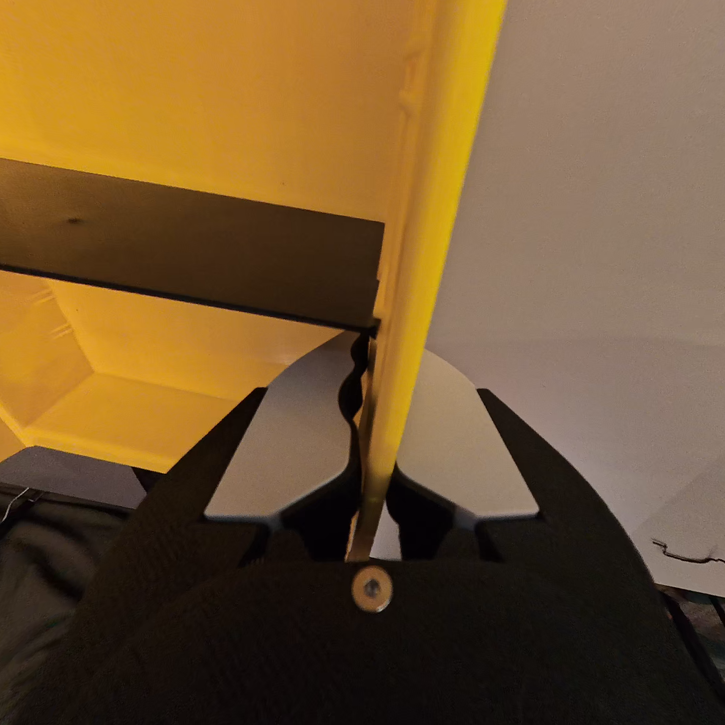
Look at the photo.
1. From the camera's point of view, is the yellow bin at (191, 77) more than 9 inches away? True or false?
False.
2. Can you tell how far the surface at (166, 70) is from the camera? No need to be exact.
4 inches.
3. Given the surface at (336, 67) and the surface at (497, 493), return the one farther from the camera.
The surface at (336, 67).
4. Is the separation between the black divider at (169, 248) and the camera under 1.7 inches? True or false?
False.
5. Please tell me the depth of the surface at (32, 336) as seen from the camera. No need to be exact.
7 inches.
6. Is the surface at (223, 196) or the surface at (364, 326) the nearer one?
The surface at (364, 326).
